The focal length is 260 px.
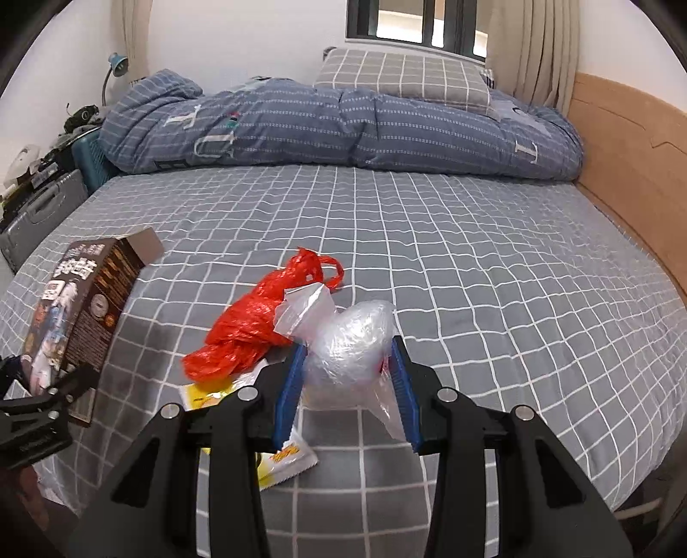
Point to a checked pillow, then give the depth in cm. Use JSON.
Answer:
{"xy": [404, 77], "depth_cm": 66.9}

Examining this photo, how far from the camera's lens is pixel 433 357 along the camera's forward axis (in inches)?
9.75

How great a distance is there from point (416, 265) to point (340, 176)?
0.39 meters

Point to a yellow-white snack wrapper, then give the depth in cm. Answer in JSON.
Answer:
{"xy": [284, 459], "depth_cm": 16.1}

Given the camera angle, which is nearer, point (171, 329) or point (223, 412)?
point (223, 412)

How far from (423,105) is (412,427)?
0.78 meters

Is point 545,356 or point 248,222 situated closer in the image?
point 545,356

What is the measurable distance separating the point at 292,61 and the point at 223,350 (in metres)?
1.17

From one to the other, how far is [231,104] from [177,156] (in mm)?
247

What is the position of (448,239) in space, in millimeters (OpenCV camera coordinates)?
(165, -67, 421)

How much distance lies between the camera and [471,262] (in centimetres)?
37.1

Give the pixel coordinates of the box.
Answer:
(82, 309)

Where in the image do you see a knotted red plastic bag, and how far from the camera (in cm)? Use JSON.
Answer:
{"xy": [249, 331], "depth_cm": 20.5}

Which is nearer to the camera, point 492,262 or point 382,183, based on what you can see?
point 492,262

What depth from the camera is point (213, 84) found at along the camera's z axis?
812mm

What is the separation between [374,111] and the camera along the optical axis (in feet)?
1.94

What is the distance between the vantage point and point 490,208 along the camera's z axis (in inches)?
21.70

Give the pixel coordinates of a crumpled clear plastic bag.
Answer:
(348, 339)

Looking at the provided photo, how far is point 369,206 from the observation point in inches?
20.06

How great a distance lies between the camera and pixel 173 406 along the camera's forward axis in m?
0.06

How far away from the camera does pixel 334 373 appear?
9.8 centimetres

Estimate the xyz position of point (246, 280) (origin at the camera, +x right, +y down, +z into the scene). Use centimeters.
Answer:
(-13.1, 0.1, 31.7)
